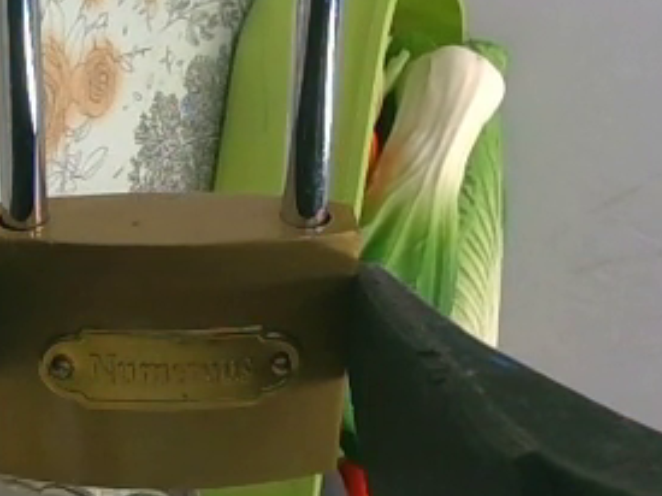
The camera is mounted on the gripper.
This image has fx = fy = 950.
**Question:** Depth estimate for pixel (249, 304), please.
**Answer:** 13.6 centimetres.

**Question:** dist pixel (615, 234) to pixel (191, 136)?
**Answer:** Around 35.0 centimetres, point to point.

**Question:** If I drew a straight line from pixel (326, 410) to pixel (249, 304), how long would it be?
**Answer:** Around 2.4 centimetres, point to point.

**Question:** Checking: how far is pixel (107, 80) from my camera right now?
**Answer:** 34.4 centimetres.

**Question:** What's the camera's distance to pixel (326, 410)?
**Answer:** That's 15.0 centimetres.

